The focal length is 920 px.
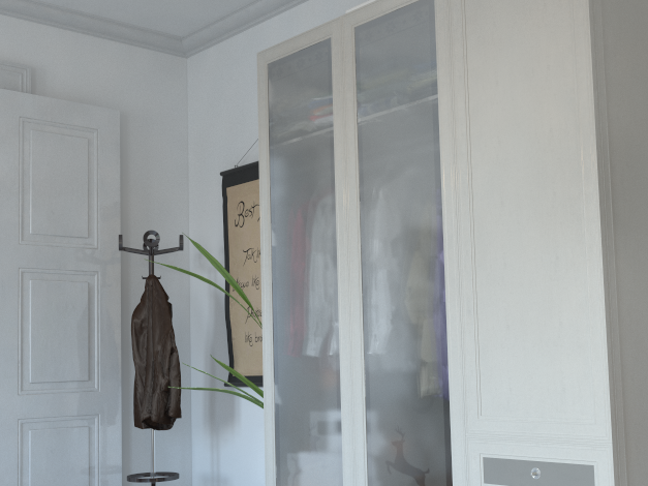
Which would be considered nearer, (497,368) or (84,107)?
(497,368)

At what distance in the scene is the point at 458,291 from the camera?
2.69 m

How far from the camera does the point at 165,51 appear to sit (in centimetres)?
518

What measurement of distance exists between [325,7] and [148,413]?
82.9 inches

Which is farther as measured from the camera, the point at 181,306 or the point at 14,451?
the point at 181,306

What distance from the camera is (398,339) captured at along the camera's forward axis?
5149mm

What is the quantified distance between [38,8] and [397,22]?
2245 millimetres

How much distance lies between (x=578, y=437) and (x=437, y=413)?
2687mm

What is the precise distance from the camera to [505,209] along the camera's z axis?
2.59 meters

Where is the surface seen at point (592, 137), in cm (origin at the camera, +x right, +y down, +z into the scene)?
(70, -27, 239)

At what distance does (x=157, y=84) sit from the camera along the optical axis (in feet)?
16.9

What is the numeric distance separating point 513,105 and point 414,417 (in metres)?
2.80

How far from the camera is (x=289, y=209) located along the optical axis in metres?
6.24

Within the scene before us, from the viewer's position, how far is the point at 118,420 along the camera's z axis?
4643 millimetres

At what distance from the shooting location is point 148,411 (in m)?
4.37

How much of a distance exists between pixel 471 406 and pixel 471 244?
0.47m

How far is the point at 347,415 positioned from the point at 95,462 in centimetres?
202

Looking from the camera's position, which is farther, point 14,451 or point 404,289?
point 404,289

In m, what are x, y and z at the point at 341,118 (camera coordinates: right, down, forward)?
(0.06, -0.42, 3.13)

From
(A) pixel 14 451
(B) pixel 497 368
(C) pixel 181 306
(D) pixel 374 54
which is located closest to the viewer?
(B) pixel 497 368

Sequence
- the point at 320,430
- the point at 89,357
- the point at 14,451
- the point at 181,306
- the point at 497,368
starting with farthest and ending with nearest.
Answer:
the point at 320,430
the point at 181,306
the point at 89,357
the point at 14,451
the point at 497,368

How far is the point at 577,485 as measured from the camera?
2350 mm

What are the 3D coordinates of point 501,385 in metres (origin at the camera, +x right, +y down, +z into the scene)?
(0.50, 0.40, 2.55)
